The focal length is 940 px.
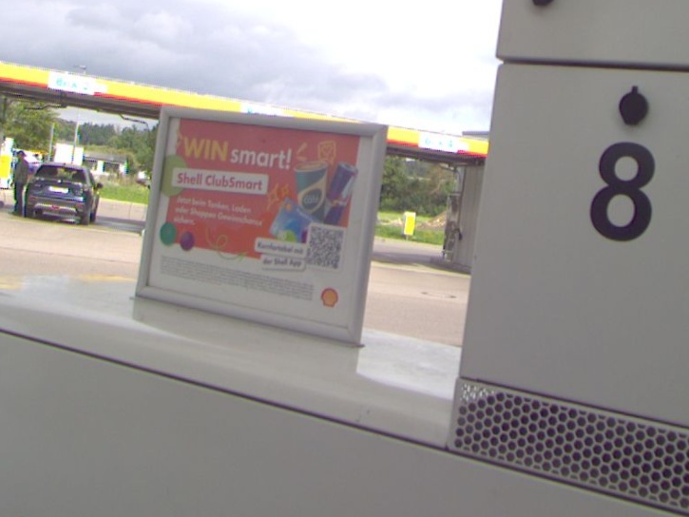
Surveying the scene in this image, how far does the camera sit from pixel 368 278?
22.4 metres

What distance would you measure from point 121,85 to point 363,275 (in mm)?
7796

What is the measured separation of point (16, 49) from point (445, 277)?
22966 mm

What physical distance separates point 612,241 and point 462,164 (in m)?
6.29

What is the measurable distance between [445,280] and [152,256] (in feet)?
25.8

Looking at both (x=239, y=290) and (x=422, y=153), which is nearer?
(x=239, y=290)

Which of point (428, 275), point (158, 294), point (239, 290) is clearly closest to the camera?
point (158, 294)

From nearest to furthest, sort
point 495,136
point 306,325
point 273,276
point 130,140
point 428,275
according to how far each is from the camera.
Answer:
point 130,140 < point 306,325 < point 273,276 < point 428,275 < point 495,136

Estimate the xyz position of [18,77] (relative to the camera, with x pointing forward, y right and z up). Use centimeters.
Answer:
(2345, -809, 435)

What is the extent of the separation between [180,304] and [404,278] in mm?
10683

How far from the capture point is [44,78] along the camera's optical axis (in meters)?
23.6

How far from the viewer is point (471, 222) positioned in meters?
28.8

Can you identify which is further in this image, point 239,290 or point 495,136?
point 495,136

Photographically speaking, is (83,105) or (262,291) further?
(83,105)

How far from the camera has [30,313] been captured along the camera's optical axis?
10795mm

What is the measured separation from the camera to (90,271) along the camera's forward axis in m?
16.0

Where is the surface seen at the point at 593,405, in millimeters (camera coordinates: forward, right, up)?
(9091, 2426, -1365)

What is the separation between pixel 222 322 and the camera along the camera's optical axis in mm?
12307

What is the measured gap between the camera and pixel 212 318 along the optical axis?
41.3 feet

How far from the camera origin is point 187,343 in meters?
9.11

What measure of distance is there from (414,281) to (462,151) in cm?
473

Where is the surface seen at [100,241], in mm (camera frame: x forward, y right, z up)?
(21602, -5544, 384)

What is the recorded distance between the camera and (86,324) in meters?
10.7
